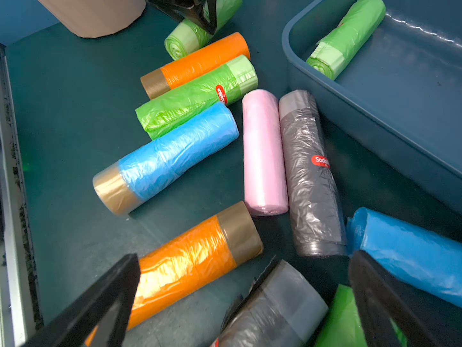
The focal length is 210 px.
Input: Would the orange roll seen at 198,63 need a longer hook than the grey roll seen at 317,218 to pull it in to the camera? Answer in JSON.
Output: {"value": "yes"}
Input: If this image were a map with north pointing down, which of the grey roll seen at 317,218 or the orange roll seen at 198,63 would lie further north? Answer in JSON.
Output: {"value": "the grey roll"}
Input: Would the grey roll seen at 317,218 need a longer hook than the bright green roll seen at 336,50 to pull it in to the camera? Answer in JSON.
Output: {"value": "no"}
Input: Splitting the image with a vertical line between the bright green roll seen at 336,50 and the orange roll seen at 198,63, is the orange roll seen at 198,63 in the right or left part? Answer in JSON.
Output: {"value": "left"}
Input: A person faces the camera. To push the grey roll seen at 317,218 toward the orange roll seen at 198,63, which way should they slide it, their left or right? Answer in JSON.
Output: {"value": "right"}
